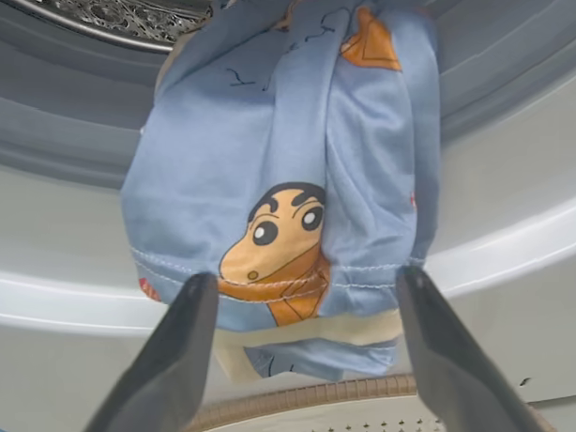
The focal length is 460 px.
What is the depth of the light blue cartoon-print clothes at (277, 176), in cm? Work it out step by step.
Real size ≈ 10.5 cm
Edges: (126, 176), (439, 176)
Size in the image = 439 - 126 = 313 px
Distance from the camera = focal length × real size / size in the image = 460 × 10.5 / 313 = 15.4 cm
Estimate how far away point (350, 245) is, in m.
0.143
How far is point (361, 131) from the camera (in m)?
0.144
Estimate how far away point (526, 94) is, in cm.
15.5
